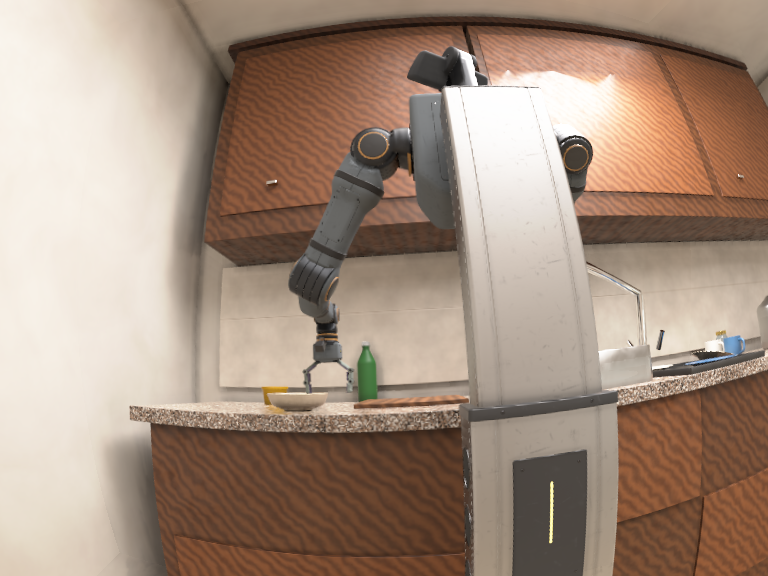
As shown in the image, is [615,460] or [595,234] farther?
[595,234]

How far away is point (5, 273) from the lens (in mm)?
654

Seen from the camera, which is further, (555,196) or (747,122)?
(747,122)

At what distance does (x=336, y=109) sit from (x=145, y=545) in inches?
73.14

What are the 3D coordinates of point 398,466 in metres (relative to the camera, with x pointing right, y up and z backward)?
(0.036, -0.446, -0.909)

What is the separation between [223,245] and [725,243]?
247.4 cm

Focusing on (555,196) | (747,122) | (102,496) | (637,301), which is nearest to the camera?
(555,196)

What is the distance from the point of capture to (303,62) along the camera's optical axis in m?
1.577

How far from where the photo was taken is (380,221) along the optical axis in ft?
4.467

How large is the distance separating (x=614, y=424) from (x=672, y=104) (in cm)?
183.0

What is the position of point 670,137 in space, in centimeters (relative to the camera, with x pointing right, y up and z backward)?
(130.6, 68.6, -135.7)

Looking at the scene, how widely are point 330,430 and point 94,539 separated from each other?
2.873 feet

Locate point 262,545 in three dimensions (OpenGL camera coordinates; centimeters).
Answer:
(-33.3, -70.5, -87.6)

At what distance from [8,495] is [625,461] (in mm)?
1603

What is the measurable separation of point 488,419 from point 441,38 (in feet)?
5.690

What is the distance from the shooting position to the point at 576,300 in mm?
481

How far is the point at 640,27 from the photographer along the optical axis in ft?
4.988

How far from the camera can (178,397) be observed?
145.0cm

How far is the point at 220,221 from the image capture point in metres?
1.417

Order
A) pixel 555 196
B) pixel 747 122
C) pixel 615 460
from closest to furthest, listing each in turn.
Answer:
pixel 615 460, pixel 555 196, pixel 747 122

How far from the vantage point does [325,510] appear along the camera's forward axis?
2.930ft

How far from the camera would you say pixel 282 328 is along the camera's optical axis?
63.46 inches

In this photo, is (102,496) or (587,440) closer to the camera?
(587,440)
